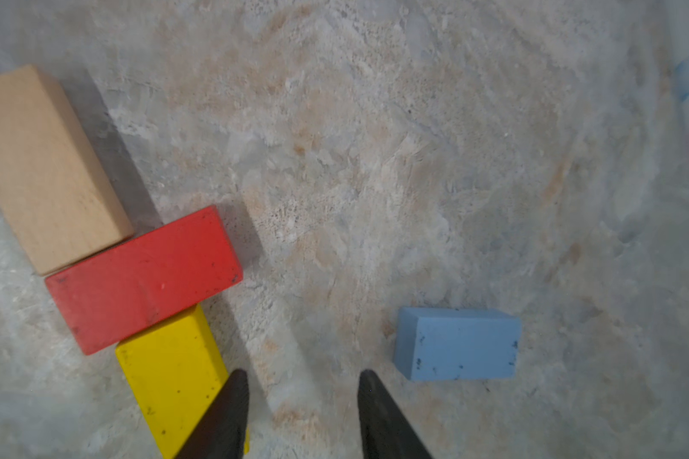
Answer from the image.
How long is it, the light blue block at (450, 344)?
~64mm.

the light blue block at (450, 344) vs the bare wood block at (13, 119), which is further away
The light blue block.

